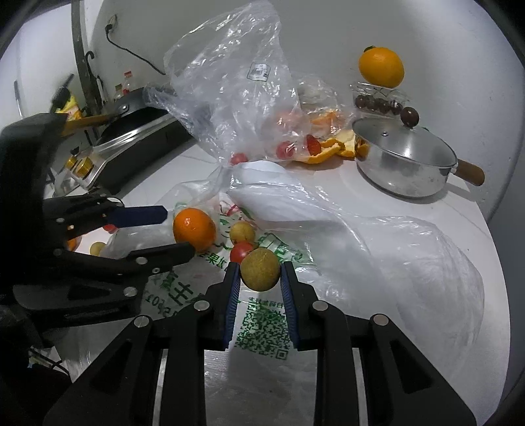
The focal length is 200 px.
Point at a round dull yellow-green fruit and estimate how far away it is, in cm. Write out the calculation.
Location: (259, 266)
Edge pixels: (246, 285), (275, 255)
Apparent span = sqrt((275 - 246)**2 + (285 - 255)**2) = 42 px
Actual span ~ 2.5 cm
Distance = focal length * actual span / apparent span = 200 * 2.5 / 42 = 11.9 cm
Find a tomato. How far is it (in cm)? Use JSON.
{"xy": [241, 249], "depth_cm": 16.7}
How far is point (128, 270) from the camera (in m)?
0.101
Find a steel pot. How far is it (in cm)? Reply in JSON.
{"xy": [409, 162], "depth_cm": 17.7}
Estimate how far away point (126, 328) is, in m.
0.057
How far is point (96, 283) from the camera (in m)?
0.080
